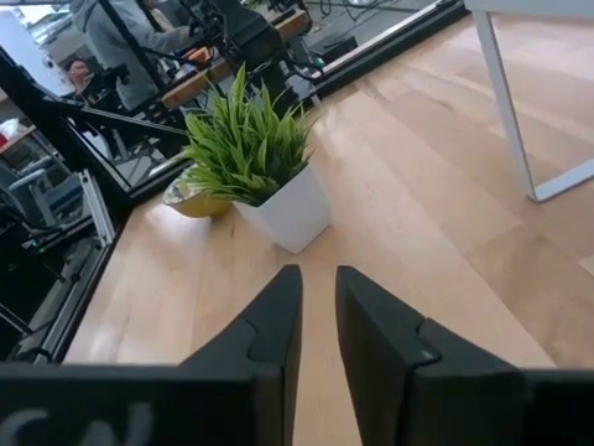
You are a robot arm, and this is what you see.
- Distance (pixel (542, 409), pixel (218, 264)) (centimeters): 43
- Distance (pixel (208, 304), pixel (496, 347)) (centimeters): 26
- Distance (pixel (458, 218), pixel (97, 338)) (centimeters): 40
